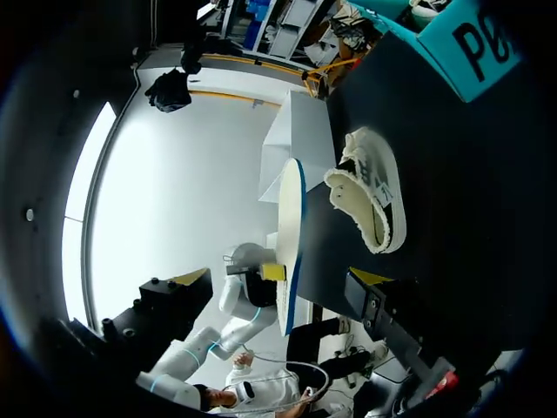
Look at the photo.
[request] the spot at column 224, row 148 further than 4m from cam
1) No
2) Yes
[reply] 1)
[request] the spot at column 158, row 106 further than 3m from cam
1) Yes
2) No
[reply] 2)
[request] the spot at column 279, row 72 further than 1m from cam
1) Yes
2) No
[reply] 1)
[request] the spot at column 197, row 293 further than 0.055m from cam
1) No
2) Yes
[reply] 2)
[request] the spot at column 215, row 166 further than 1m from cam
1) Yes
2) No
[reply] 1)
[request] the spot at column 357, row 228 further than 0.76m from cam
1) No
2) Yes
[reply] 1)
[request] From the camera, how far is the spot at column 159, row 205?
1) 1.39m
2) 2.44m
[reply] 1)
